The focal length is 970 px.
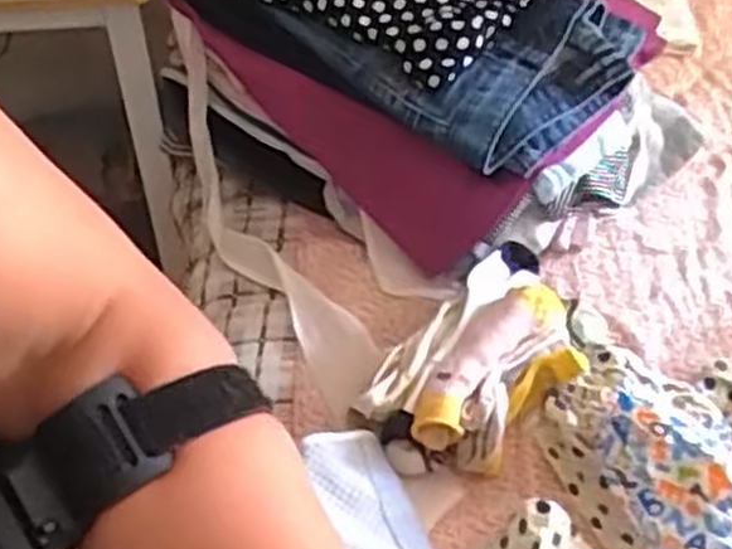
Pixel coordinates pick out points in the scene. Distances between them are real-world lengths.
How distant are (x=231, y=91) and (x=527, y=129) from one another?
0.331 m

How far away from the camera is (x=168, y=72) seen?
106.8 centimetres

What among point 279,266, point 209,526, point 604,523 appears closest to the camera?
point 209,526

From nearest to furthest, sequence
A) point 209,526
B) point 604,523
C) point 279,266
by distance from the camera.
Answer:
1. point 209,526
2. point 604,523
3. point 279,266

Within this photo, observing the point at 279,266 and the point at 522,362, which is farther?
the point at 279,266

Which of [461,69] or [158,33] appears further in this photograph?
[158,33]

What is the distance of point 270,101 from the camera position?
39.28 inches

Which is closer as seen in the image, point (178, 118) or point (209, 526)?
point (209, 526)

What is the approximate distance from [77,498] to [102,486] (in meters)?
0.011

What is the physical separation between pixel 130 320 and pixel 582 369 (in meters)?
0.601

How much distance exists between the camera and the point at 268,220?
1.059 metres

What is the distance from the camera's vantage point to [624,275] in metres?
0.992

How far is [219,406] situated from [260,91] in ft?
2.338

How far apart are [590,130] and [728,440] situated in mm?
302

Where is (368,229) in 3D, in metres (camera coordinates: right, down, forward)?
(0.002, -0.046, 0.990)

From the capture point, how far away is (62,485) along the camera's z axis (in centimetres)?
31.8

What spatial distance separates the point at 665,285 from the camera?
988 millimetres

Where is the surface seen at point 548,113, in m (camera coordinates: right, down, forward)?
(0.168, -0.149, 0.896)

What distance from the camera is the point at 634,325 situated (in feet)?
3.127

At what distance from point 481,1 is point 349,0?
0.128 metres

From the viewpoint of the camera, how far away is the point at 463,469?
0.851 meters

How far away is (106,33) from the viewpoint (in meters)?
1.034

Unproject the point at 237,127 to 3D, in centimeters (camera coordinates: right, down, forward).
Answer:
(-14.3, -16.4, 106.2)
